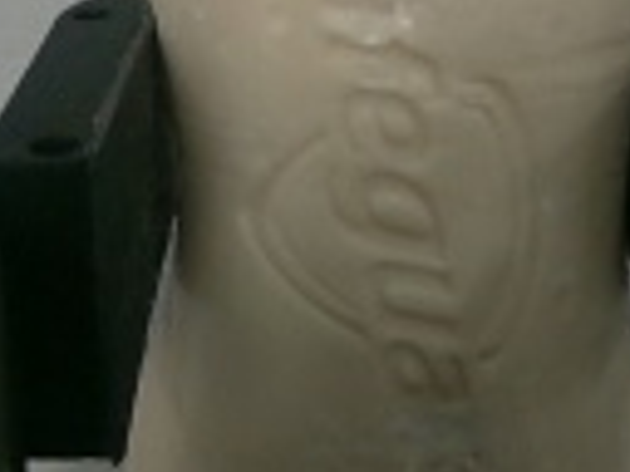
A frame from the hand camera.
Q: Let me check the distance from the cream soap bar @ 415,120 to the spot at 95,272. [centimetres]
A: Around 2.6 centimeters, point to point.
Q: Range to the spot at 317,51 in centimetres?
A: Looks like 8.1 centimeters.
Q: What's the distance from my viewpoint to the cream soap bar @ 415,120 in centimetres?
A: 8.1 centimeters or so.
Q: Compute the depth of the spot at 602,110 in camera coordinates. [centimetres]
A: Depth: 8.6 centimeters.
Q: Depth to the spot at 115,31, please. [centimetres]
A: Maybe 9.3 centimeters.
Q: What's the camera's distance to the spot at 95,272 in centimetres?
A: I'd estimate 7.7 centimeters.
